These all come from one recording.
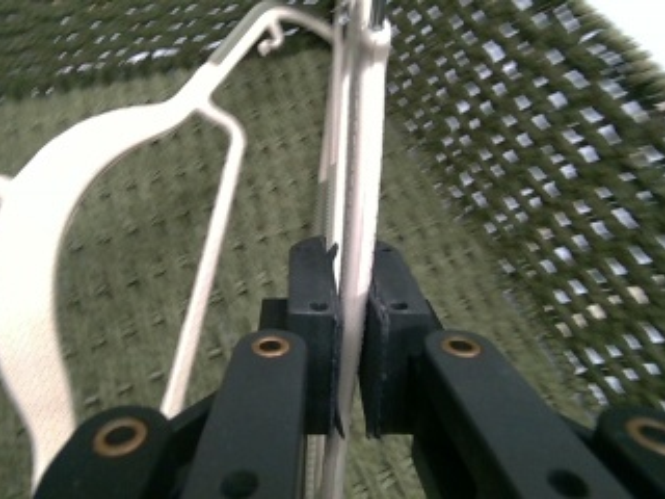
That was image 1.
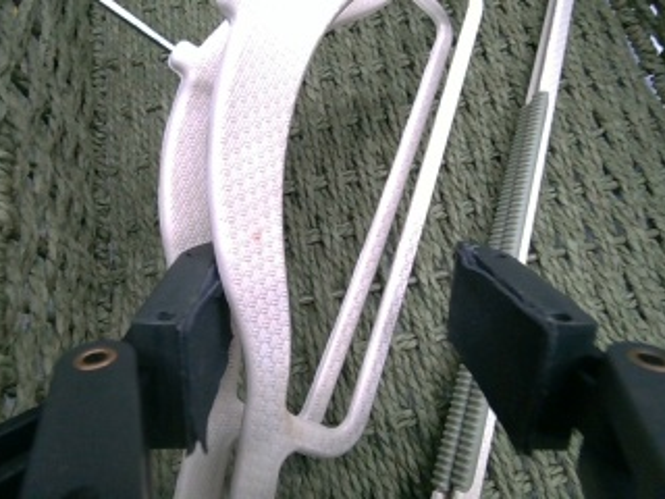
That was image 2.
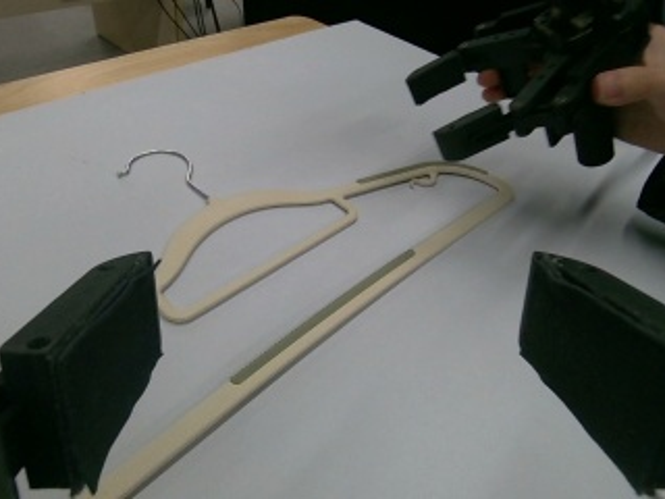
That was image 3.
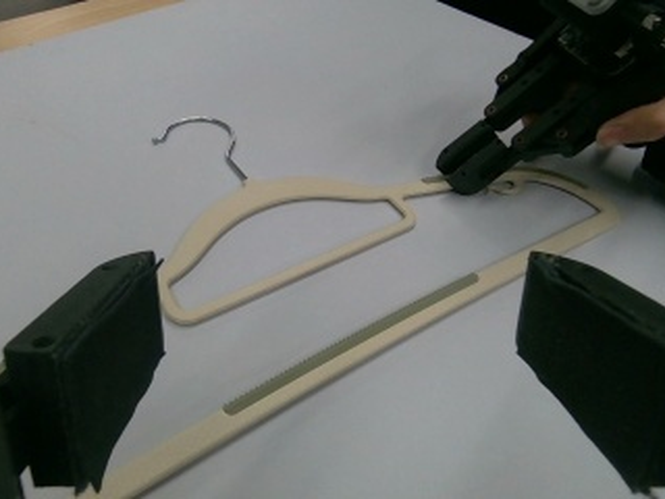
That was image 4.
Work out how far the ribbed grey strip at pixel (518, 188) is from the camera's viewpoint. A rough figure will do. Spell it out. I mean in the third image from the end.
One hundred eighty-nine millimetres
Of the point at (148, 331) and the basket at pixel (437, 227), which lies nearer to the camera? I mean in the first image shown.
The point at (148, 331)
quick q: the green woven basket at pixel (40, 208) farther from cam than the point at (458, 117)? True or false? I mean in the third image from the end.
False
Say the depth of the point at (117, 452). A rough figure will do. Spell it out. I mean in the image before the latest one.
One hundred eighty-five millimetres
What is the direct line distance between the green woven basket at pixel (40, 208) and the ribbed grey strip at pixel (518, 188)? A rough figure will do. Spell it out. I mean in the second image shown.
One hundred seventy-three millimetres
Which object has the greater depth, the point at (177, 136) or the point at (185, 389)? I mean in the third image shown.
The point at (177, 136)
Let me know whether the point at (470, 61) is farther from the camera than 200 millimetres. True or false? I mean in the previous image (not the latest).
True
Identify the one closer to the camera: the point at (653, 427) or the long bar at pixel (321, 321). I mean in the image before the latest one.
The point at (653, 427)
